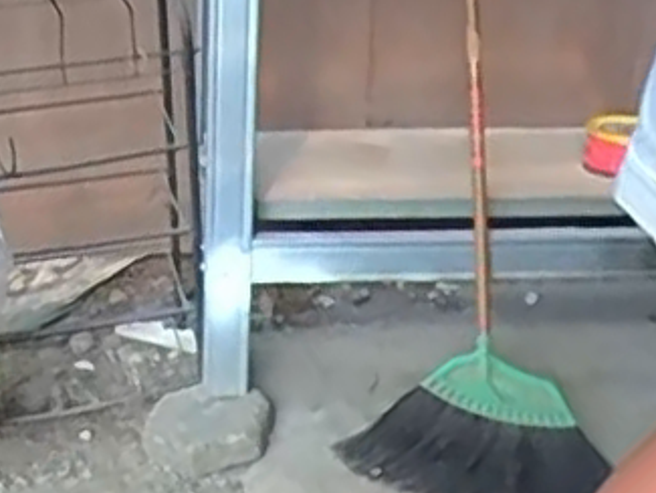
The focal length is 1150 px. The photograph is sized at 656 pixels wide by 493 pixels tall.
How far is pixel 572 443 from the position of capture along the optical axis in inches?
70.27

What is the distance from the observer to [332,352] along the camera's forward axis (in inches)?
82.36

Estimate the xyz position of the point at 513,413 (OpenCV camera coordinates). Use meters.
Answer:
(0.273, 0.250, 1.796)

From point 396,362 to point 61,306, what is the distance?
634mm

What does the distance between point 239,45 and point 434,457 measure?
67.4 cm

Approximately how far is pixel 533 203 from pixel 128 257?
79.3 cm

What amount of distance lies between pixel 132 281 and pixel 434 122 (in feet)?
2.128

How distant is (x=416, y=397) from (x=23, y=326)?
76.5cm

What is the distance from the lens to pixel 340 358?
6.788 ft

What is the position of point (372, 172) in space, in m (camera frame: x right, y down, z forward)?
(0.070, -0.122, 1.955)

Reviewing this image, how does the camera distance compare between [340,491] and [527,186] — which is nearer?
[340,491]

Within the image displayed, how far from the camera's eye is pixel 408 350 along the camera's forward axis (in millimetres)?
2097

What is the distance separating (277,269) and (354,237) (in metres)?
0.129

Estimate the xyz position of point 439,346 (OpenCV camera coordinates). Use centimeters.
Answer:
(19.3, 17.9, 212.3)

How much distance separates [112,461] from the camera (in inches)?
72.59

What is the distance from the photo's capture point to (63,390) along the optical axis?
78.54 inches

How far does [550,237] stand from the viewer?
1.853 metres

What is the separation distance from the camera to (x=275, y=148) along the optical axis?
7.109ft

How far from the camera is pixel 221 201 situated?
1.744m
